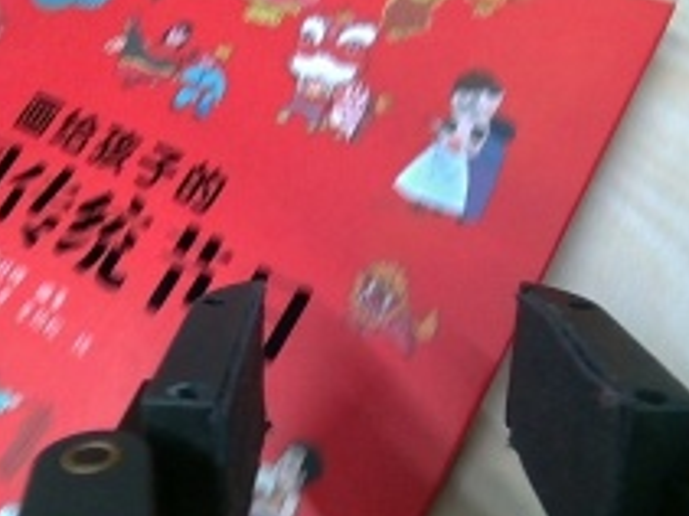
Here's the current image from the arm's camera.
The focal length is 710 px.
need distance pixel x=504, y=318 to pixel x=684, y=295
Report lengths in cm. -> 4.2
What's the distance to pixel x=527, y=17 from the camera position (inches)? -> 5.7
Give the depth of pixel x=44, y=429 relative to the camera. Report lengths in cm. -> 12.6
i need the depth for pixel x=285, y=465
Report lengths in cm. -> 11.3
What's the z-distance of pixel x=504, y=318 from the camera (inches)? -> 4.2
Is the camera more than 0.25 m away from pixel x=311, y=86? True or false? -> False.
